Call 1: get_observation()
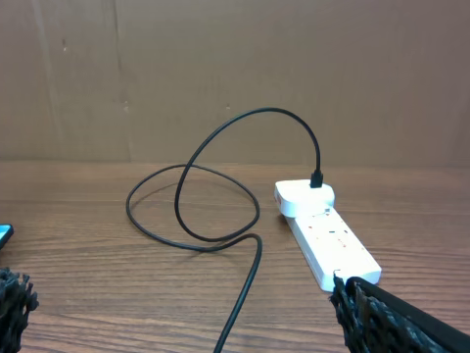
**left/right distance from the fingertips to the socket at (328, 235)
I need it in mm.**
right 162 millimetres

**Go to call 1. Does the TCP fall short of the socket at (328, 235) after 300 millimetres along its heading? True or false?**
false

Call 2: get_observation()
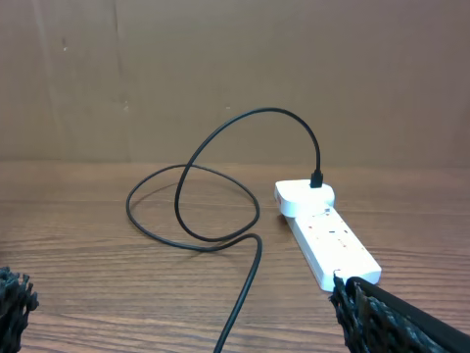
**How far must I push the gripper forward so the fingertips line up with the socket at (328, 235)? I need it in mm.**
about 236 millimetres

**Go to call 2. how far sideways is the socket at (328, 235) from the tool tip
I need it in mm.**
right 162 millimetres

